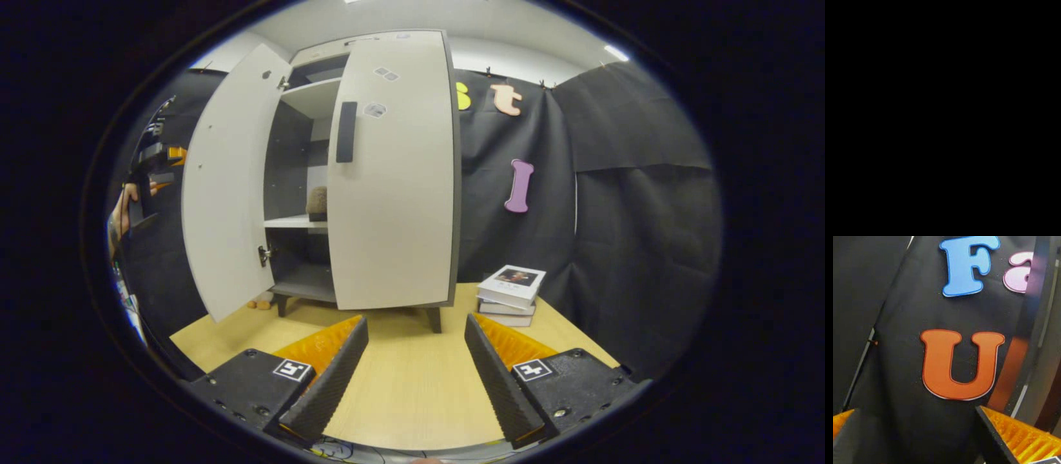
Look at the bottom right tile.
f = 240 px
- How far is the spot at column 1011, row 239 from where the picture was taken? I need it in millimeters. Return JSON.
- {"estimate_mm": 992}
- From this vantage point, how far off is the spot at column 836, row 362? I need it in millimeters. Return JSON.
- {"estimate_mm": 856}
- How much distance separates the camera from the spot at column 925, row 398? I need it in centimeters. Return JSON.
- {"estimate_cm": 93.3}
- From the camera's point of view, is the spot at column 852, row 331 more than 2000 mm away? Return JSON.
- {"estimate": false}
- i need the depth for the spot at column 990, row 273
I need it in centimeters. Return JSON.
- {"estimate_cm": 98.6}
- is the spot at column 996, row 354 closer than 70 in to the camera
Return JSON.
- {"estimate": true}
